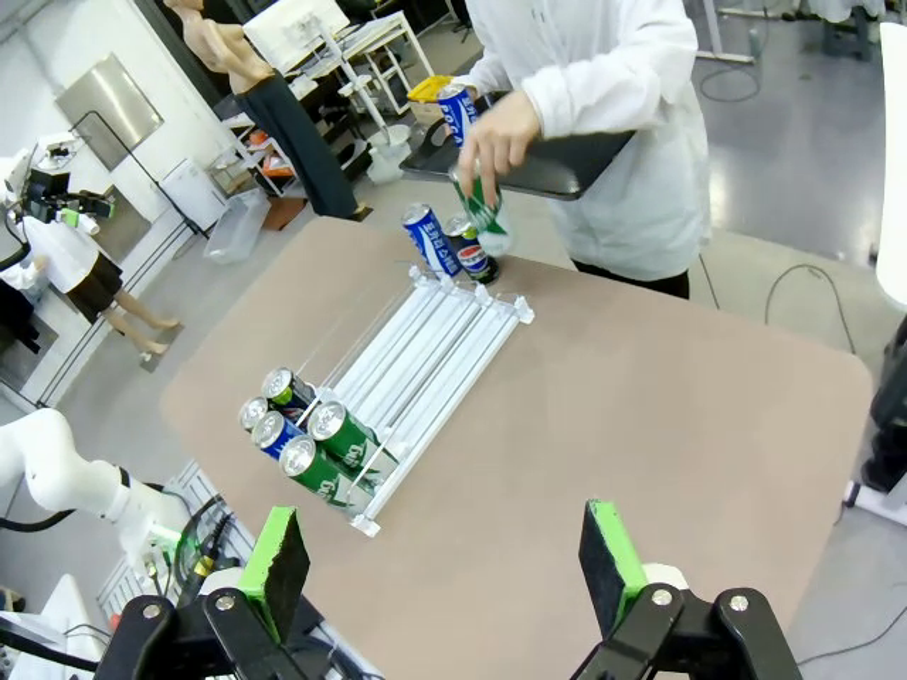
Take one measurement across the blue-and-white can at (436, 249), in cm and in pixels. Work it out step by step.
Real span ≈ 13.4 cm
Opposite edges: (410, 205), (452, 275)
Span in the image = √((452 - 410)² + (275 - 205)²) = 82 px
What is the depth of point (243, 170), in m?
3.688
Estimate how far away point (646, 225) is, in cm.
80.4
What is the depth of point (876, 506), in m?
1.029
